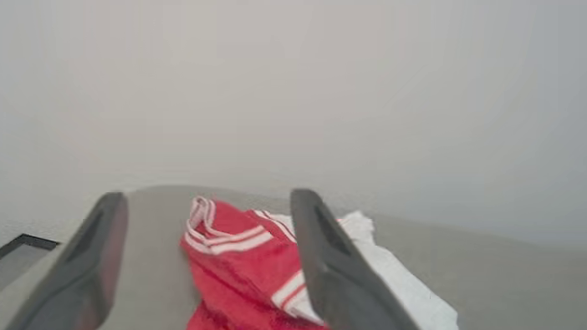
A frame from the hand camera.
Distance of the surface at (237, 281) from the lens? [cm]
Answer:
30.6 cm.
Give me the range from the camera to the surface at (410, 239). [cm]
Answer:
48.0 cm.
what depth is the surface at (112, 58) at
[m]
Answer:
0.666 m.
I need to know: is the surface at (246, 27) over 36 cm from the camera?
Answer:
Yep.
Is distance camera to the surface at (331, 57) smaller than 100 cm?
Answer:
Yep.
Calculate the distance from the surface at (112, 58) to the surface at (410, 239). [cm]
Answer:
54.6 cm.
